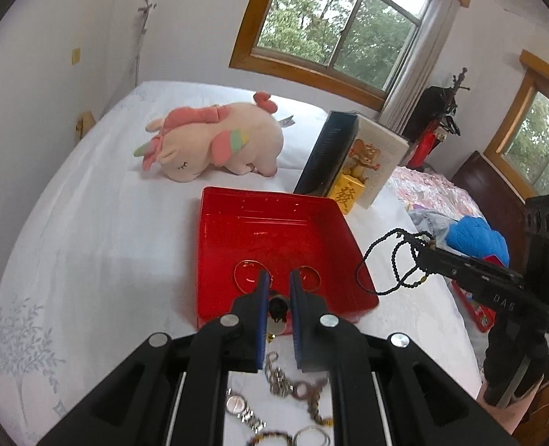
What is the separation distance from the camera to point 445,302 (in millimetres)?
417

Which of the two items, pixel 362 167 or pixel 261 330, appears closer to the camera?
pixel 261 330

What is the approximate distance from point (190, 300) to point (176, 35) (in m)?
1.740

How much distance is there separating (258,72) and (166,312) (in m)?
1.809

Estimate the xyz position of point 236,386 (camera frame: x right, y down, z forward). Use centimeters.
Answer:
(-4.9, 20.5, 23.2)

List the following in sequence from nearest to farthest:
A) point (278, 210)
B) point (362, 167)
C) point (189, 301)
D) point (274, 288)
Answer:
1. point (189, 301)
2. point (274, 288)
3. point (278, 210)
4. point (362, 167)

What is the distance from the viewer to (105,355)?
20.0 centimetres

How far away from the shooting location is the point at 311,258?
0.411 metres

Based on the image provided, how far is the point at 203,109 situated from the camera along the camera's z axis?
14.70 inches

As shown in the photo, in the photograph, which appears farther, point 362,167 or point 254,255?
point 362,167

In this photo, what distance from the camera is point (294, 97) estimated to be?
1.749 metres

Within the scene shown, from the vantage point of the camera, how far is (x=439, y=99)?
1.619 m

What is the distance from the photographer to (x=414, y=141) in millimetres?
2057

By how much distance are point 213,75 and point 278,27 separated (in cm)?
65.2

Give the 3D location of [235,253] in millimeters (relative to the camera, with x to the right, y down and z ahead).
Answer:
(-64, 51, 373)

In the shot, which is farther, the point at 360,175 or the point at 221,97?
the point at 221,97

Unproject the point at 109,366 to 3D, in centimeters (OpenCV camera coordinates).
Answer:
(-21.1, 18.3, 19.3)

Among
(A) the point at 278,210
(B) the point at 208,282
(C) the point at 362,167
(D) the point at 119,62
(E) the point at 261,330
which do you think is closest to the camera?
(E) the point at 261,330

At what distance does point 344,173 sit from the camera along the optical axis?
1.592ft

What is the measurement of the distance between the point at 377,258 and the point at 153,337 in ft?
1.547

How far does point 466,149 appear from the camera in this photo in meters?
1.912

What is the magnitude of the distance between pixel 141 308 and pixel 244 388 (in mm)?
172

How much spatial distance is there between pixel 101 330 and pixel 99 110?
1729 millimetres
